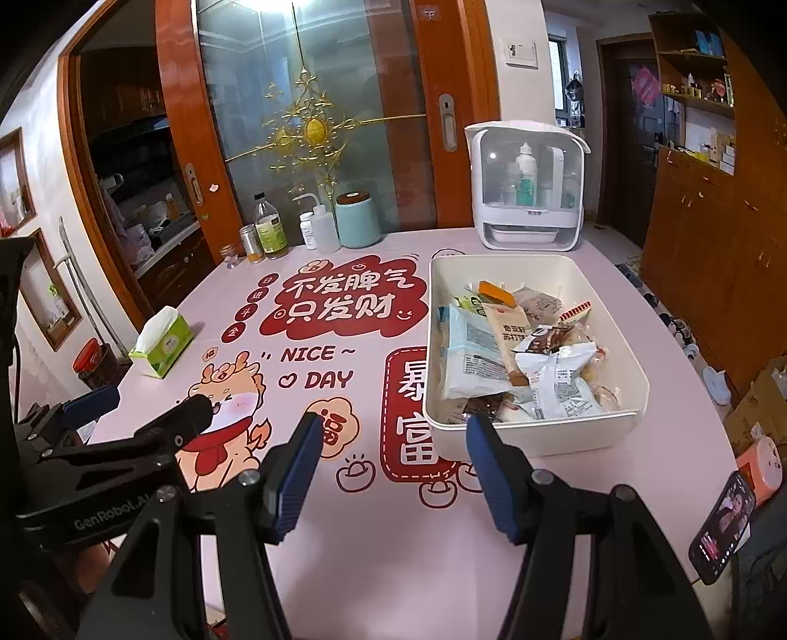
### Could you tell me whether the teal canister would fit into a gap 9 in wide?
yes

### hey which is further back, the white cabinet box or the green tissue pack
the white cabinet box

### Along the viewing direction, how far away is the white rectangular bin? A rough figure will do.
10 in

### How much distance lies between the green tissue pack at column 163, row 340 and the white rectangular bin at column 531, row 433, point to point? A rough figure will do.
25 in

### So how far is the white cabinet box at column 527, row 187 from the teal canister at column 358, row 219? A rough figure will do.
16 in

